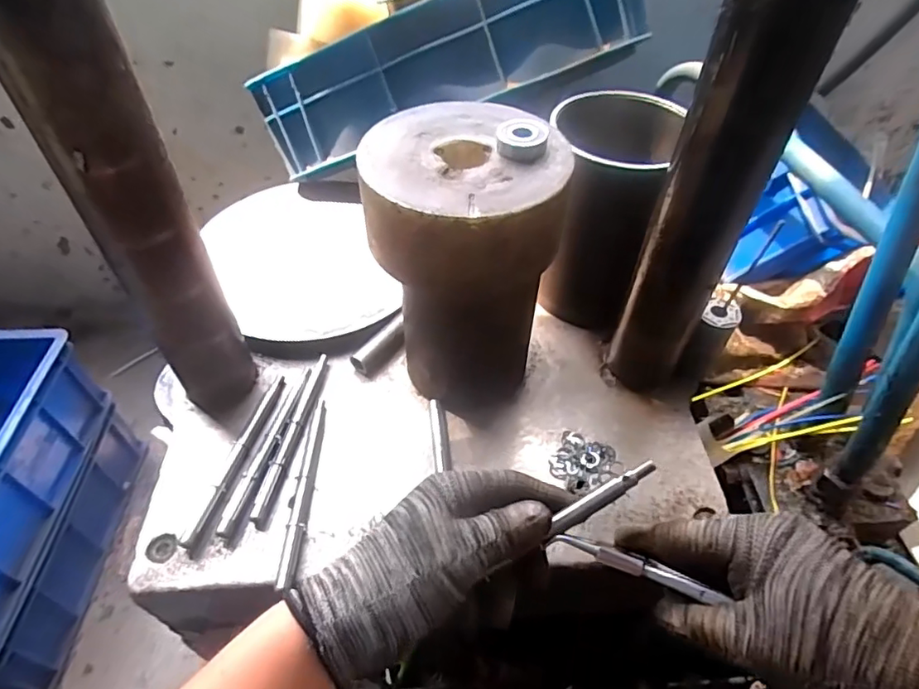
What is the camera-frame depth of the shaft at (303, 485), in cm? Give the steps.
Edges: (319, 401), (286, 591)
Actual span across the view ≈ 15.4 cm
Span in the image = √((319 - 286)² + (591 - 401)²) = 193 px
Focal length ≈ 560 px
Distance = focal length · actual span / span in the image = 560 · 15.4 / 193 = 44.7 cm
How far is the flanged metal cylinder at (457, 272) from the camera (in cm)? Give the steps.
Edges: (465, 100), (465, 412)
Actual span across the view ≈ 25.6 cm
Span in the image = 412 - 100 = 312 px
Distance = focal length · actual span / span in the image = 560 · 25.6 / 312 = 45.9 cm
